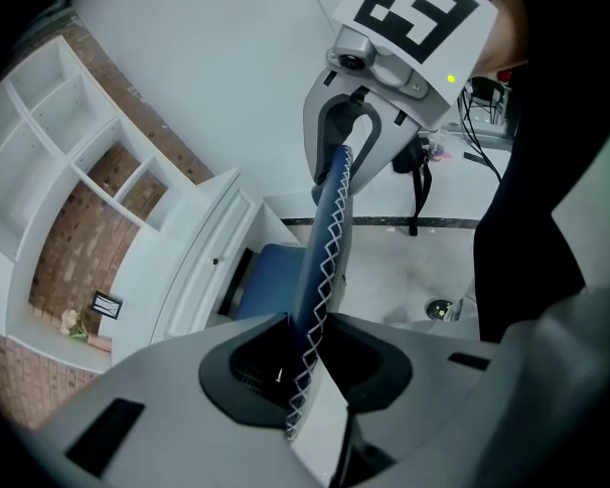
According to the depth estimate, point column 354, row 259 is 94.1 centimeters from the camera.
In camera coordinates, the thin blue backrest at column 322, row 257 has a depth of 10.8 centimeters.
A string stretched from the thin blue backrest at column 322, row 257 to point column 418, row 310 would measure 87.3 centimeters.
